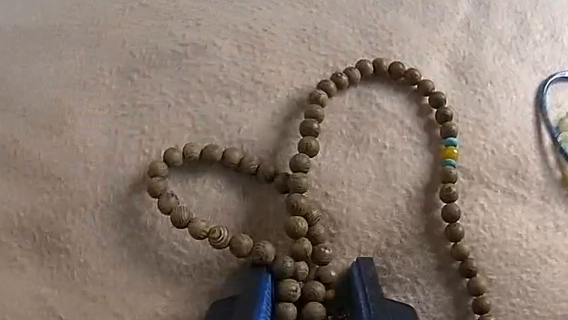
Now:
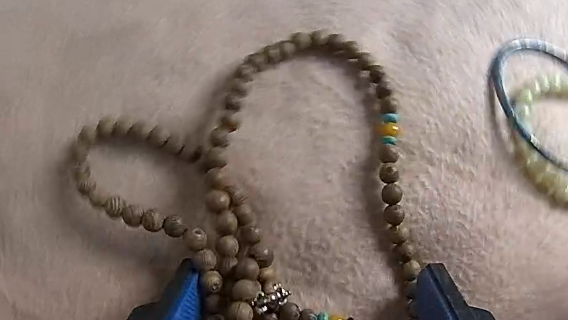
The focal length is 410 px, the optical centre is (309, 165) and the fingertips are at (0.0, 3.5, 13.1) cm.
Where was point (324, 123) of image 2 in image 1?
[391, 148]
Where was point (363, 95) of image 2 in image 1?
[426, 121]
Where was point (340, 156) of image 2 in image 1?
[407, 180]
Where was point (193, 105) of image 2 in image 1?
[266, 128]
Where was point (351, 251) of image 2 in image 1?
[412, 272]
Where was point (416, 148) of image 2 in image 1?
[475, 173]
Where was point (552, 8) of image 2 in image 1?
out of view
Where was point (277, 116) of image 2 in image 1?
[346, 141]
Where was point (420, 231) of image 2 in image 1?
[482, 249]
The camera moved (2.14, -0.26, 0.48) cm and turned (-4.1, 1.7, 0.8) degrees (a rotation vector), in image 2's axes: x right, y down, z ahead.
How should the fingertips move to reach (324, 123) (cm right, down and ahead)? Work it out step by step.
Match in image 1: (391, 148)
Lens distortion: small
Corrected for the turn = (391, 148) rotated by (4.1, -1.7, -0.8) degrees = (378, 118)
Parallax in x = 378 - 324 = 54 px
Pixels from centre = 378 - 309 = 69 px
Depth = (focal length × move right - pixels from centre × move ahead) / parallax = (410 × 2.14 - 69 × 0.48) / 54 = (877.4 - 33.12) / 54 = 844.28 / 54 = 15.6 cm
Right of the camera = (x - centre x) × depth / focal length = (324 - 309) × 15.6 / 410 = 0.6 cm
Down from the camera = (y - centre y) × depth / focal length = (123 - 165) × 15.6 / 410 = -1.6 cm
From the fingertips = (right, down, depth) - fingertips = (0.6, -1.6, 15.6) - (0.0, 3.5, 13.1) = (0.6, -5.1, 2.5) cm
Would the fingertips close on that exact spot? no
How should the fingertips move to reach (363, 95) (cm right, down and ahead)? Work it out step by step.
Match in image 1: (426, 121)
Lens distortion: small
Corrected for the turn = (426, 121) rotated by (4.1, -1.7, -0.8) degrees = (413, 90)
Parallax in x = 413 - 363 = 50 px
Pixels from centre = 413 - 309 = 104 px
Depth = (focal length × move right - pixels from centre × move ahead) / parallax = (410 × 2.14 - 104 × 0.48) / 50 = (877.4 - 49.92) / 50 = 827.48 / 50 = 16.5 cm
Right of the camera = (x - centre x) × depth / focal length = (363 - 309) × 16.5 / 410 = 2.2 cm
Down from the camera = (y - centre y) × depth / focal length = (95 - 165) × 16.5 / 410 = -2.8 cm
From the fingertips = (right, down, depth) - fingertips = (2.2, -2.8, 16.5) - (0.0, 3.5, 13.1) = (2.2, -6.3, 3.4) cm
Would the fingertips close on that exact spot? no
